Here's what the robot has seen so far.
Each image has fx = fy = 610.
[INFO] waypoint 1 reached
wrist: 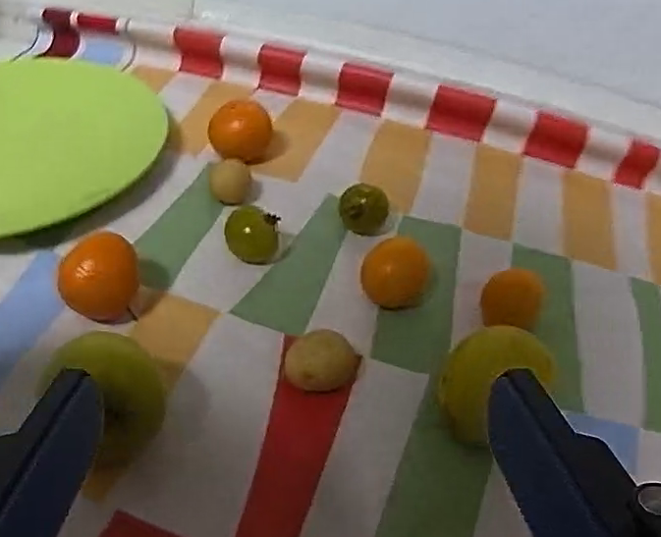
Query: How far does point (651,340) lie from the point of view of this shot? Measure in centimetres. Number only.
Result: 30.5
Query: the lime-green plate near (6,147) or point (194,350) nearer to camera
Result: point (194,350)
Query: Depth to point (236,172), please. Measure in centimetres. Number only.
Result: 33.4
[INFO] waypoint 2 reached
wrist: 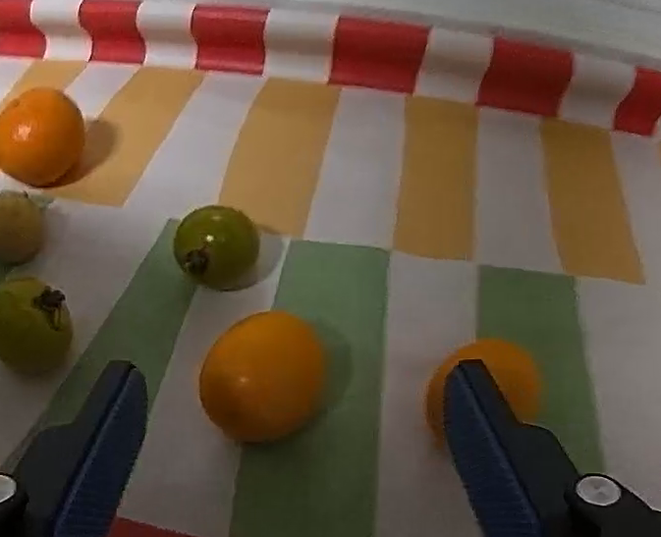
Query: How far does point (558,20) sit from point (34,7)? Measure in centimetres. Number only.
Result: 27.6
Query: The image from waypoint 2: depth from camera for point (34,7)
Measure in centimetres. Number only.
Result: 27.6
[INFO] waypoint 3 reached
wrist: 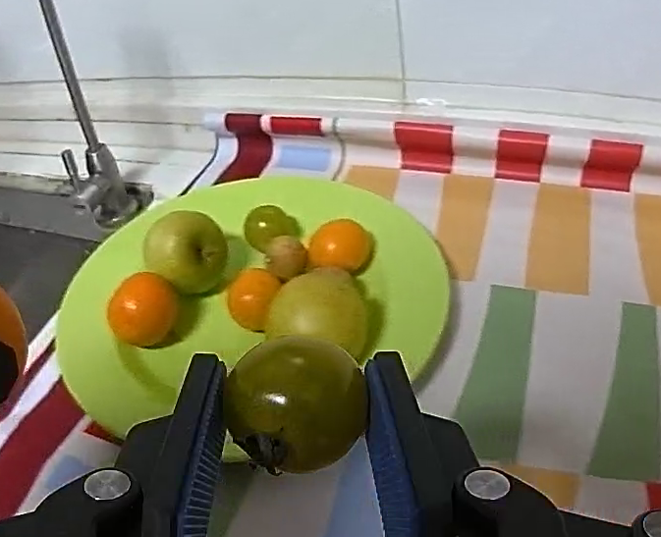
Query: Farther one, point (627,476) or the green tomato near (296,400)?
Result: point (627,476)
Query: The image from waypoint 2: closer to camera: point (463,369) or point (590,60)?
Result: point (463,369)
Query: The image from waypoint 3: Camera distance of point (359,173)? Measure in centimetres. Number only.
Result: 44.3
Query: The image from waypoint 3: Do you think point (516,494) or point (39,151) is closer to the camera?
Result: point (516,494)
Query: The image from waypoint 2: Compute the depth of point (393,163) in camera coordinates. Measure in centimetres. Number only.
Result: 25.5
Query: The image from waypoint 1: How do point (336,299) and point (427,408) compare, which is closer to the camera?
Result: point (427,408)
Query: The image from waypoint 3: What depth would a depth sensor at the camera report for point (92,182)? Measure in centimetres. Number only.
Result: 43.4
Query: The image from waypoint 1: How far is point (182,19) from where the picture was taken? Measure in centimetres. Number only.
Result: 44.8
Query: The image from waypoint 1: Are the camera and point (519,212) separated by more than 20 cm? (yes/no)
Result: Yes
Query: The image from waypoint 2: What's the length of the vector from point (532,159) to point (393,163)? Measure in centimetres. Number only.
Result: 6.6
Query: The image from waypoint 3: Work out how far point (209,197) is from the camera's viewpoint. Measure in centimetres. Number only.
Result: 40.7
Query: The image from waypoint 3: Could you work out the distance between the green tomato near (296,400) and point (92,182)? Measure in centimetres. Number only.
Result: 38.1
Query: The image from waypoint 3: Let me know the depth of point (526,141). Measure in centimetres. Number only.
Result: 38.7
